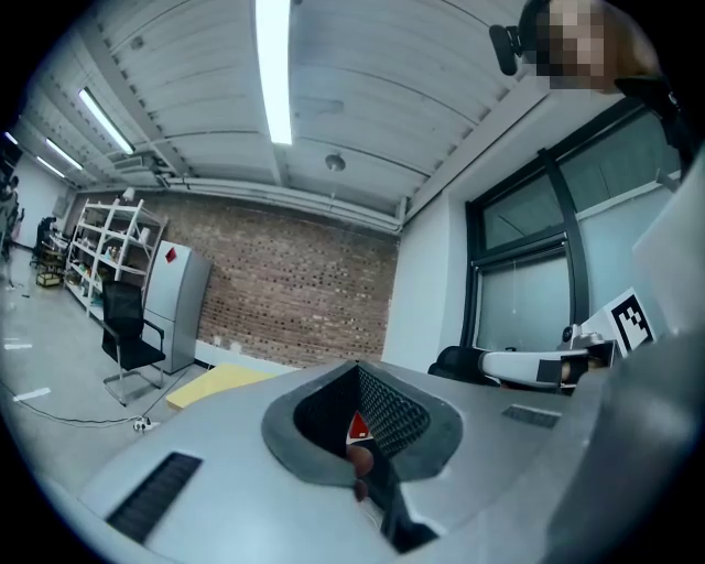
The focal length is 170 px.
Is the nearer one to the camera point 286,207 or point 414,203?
point 414,203

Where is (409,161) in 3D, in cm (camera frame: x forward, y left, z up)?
(127.6, -54.2, 111.7)

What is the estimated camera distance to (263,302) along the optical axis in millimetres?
1776

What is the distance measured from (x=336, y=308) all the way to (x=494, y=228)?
5.879 ft

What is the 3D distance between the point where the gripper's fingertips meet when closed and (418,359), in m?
1.388

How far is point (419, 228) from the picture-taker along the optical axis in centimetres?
170.8

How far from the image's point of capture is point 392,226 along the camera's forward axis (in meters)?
1.877

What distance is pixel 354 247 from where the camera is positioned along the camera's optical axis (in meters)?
2.047

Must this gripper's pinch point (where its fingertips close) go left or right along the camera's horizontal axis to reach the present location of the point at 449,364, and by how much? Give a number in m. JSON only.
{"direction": "right", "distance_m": 0.509}

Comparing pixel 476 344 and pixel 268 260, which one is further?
pixel 268 260

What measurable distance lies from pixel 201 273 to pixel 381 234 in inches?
88.28

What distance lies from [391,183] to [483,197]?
3.046 ft

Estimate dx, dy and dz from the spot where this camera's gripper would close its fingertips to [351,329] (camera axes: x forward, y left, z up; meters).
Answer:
(1.814, -0.012, -0.512)

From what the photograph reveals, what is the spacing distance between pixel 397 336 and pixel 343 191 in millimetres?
1837

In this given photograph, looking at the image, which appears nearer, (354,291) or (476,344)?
(476,344)

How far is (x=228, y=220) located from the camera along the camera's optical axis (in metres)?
1.780

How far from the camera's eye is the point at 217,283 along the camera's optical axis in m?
1.681

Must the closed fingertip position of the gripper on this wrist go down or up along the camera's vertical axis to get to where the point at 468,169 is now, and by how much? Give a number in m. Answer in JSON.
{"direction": "up", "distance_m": 0.942}

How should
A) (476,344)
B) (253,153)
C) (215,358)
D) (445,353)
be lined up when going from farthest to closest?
(215,358) → (253,153) → (476,344) → (445,353)

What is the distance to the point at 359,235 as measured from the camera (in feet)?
6.818

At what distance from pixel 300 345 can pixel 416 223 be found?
1955mm

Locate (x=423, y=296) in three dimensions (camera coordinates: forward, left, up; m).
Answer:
(1.393, -0.650, -0.128)

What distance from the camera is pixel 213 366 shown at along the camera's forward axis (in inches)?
60.43

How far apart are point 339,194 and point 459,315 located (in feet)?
6.260

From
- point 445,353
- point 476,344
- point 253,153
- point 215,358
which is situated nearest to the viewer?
point 445,353

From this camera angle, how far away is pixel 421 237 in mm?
1627

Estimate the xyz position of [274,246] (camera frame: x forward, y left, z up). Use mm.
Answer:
(1867, 907, 438)
